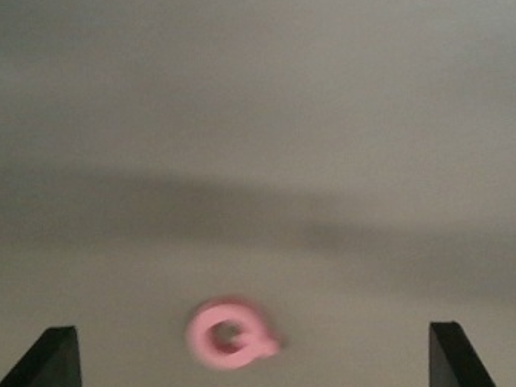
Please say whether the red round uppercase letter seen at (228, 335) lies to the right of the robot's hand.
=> No
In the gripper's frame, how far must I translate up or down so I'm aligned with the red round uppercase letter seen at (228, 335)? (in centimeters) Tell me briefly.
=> Go 5 centimeters down.
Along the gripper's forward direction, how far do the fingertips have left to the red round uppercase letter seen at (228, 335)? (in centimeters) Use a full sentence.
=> Along the tool axis, the red round uppercase letter seen at (228, 335) sits beyond the tool tip by 10 centimeters.
